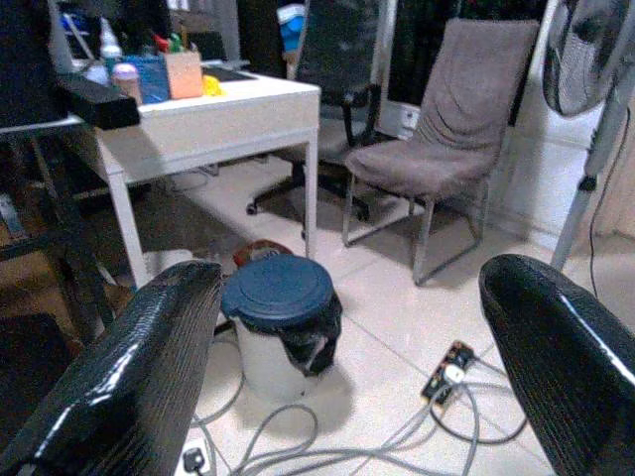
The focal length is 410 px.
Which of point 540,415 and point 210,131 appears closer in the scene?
point 540,415

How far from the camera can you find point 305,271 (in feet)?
3.381

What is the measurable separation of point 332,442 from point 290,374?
0.191m

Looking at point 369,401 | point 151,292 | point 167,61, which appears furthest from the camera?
point 369,401

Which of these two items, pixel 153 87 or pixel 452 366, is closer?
pixel 153 87

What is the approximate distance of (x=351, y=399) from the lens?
1.085 meters

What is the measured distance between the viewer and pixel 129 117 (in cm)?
72.9

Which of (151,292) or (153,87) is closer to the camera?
(151,292)

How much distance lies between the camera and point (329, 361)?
1.081 meters

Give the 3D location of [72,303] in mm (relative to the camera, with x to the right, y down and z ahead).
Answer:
(-674, 183, 1095)

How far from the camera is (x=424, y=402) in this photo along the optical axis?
1077mm

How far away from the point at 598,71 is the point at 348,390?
3.250 feet

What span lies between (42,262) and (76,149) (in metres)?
0.276

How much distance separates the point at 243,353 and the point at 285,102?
65.2cm

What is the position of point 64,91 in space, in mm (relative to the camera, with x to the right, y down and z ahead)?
(-490, -278, 772)

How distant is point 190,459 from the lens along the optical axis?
902mm

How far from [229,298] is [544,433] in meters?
0.912

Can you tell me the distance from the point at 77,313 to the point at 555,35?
1478 millimetres

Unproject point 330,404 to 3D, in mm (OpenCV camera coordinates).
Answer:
(26, 444, 1072)

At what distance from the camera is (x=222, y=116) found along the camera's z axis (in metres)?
0.943

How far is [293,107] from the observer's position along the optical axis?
105.4cm

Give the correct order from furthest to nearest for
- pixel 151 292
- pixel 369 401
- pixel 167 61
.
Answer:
pixel 369 401 > pixel 167 61 > pixel 151 292

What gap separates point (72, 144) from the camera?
37.80 inches
